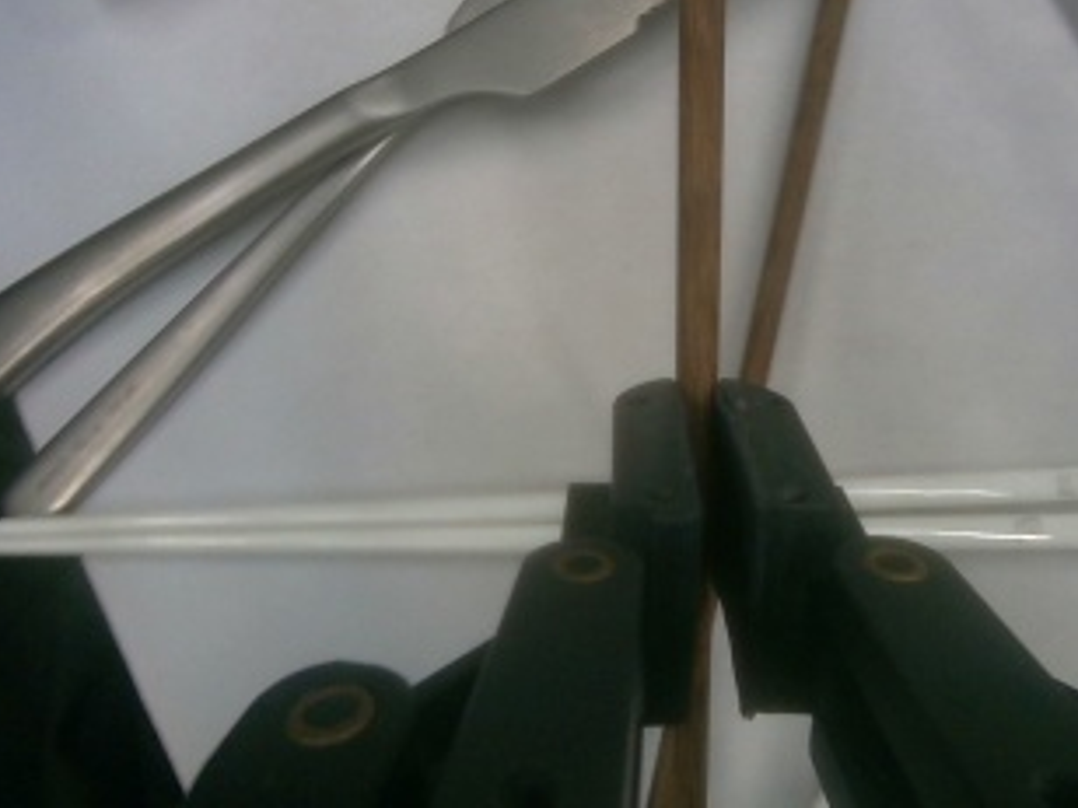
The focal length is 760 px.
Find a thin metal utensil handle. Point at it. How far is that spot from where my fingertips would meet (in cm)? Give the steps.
Where the fingertips would meet: at (689, 432), depth ≈ 11.2 cm
Thin metal utensil handle: at (92, 442), depth ≈ 15.8 cm
Ahead = object depth − fingertip depth = 15.8 − 11.2 = 4.6 cm
Right of the fingertips ≈ -12.1 cm
Down from the fingertips ≈ 0.5 cm
Total distance = √(ahead² + right² + down²) = √(4.6² + (-12.1)² + 0.5²) = 13.0 cm
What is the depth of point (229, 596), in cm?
15.8
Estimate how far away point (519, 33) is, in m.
0.15
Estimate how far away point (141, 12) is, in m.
0.17
